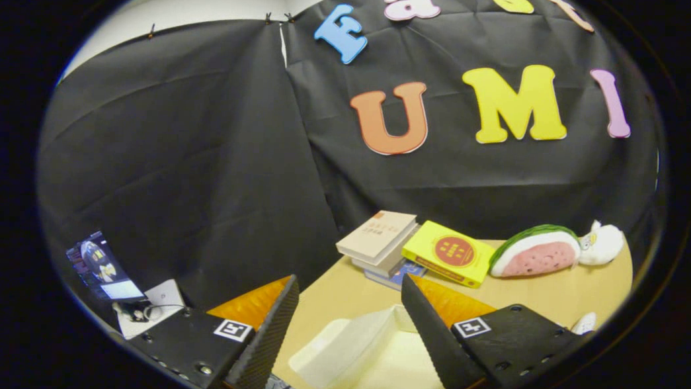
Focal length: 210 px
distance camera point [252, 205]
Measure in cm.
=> 88.3cm
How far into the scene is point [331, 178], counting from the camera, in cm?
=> 108.7cm
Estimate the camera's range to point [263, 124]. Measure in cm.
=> 87.5cm
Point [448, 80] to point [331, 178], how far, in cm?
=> 76.3cm
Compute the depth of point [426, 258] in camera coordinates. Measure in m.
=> 0.530m
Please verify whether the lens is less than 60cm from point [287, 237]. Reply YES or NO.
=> NO
